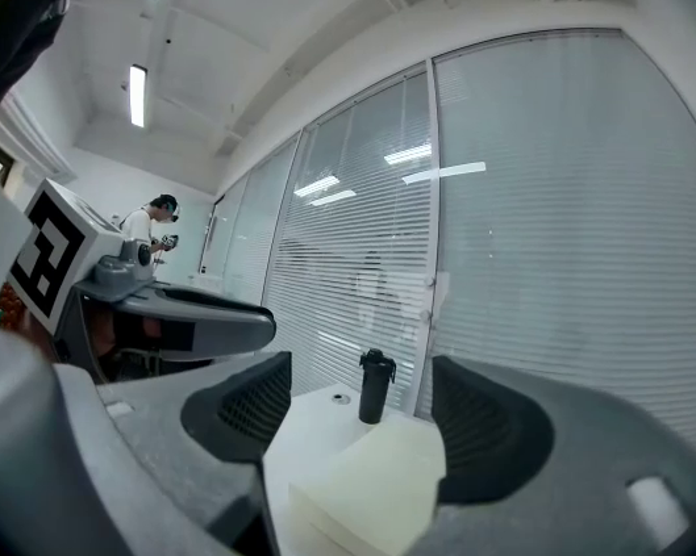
Input: Give me the depth of pixel (x=282, y=396).
Output: 88 mm.
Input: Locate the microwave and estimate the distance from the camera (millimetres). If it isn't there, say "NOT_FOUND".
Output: NOT_FOUND
Input: Is the black tumbler or is pixel (x=254, y=255) the farther one from the camera? If it isn't there, say "NOT_FOUND".
Output: Pixel (x=254, y=255).
